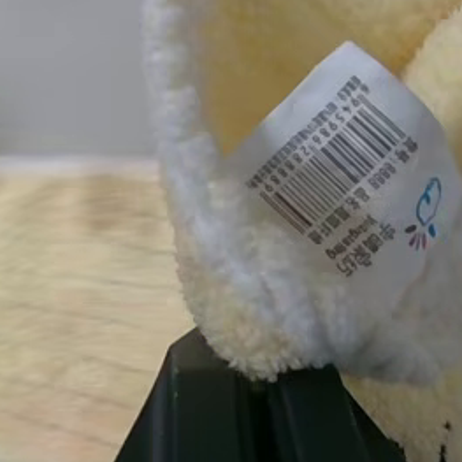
Q: Let's figure out how wide the white tag at column 343, row 150 is.
A: Looks like 0.027 m.
Q: Camera-to-white tag at column 343, row 150 range?
A: The white tag at column 343, row 150 sits about 0.088 m away.
